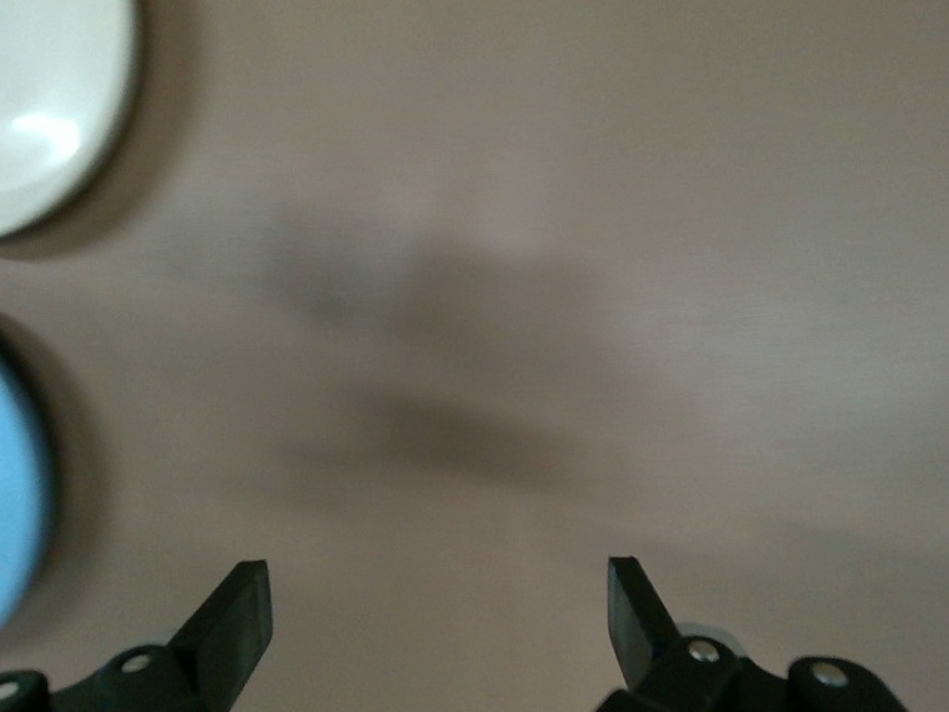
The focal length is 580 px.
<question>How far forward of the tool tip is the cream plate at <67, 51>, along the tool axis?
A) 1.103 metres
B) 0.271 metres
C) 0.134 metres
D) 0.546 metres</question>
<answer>C</answer>
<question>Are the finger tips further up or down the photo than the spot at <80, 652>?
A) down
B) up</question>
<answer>B</answer>
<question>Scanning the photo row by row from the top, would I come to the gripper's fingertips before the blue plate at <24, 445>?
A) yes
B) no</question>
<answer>B</answer>
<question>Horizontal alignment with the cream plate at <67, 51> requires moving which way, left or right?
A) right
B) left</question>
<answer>B</answer>
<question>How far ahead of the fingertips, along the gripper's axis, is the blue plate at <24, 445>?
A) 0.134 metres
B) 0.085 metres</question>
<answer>A</answer>
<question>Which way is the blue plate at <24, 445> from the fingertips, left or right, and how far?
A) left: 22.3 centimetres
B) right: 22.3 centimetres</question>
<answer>A</answer>
